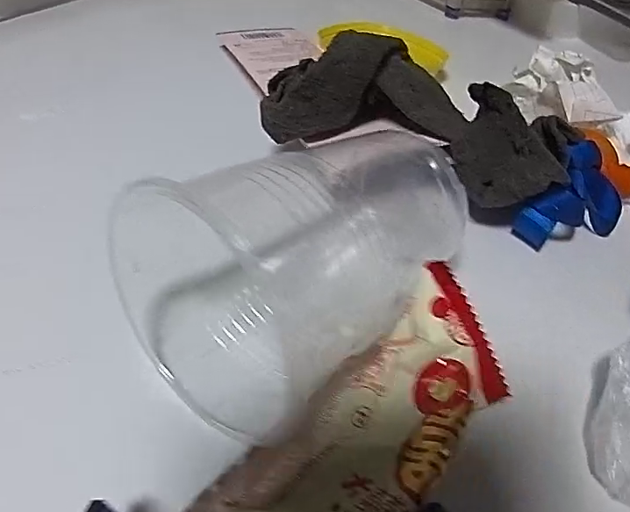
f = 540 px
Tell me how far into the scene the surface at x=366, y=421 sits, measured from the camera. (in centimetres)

It's about 12.3 cm away.

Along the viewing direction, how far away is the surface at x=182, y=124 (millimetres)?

Its depth is about 256 mm.

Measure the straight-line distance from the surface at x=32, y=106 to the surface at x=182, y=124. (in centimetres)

Roughly 9.7 cm in a straight line.

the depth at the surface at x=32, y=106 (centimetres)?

Close to 27.0 cm.

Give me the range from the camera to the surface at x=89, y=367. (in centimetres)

I'd estimate 15.1 cm.

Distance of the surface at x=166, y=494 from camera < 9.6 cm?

No

